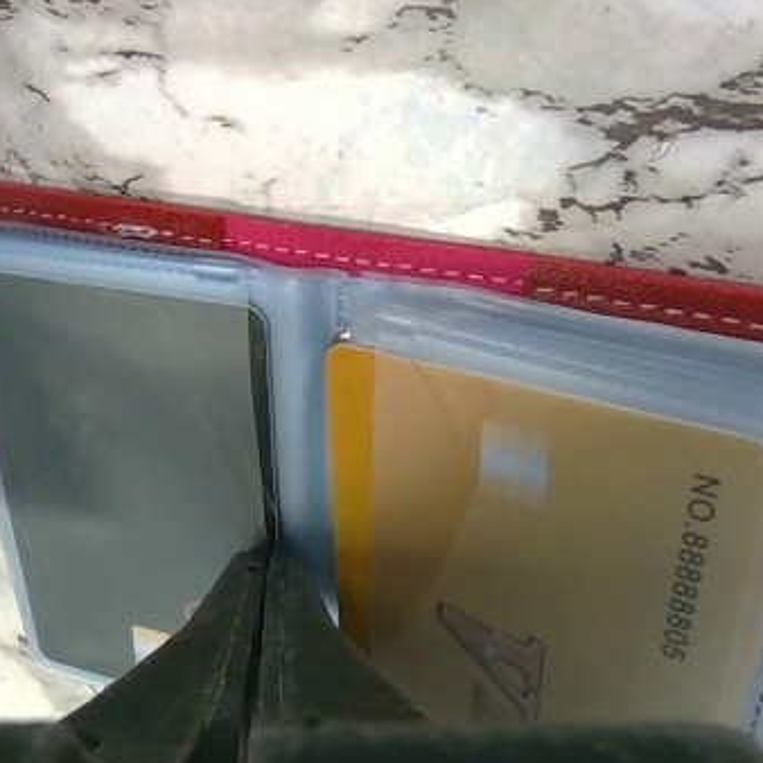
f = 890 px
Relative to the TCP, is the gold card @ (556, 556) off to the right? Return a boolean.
true
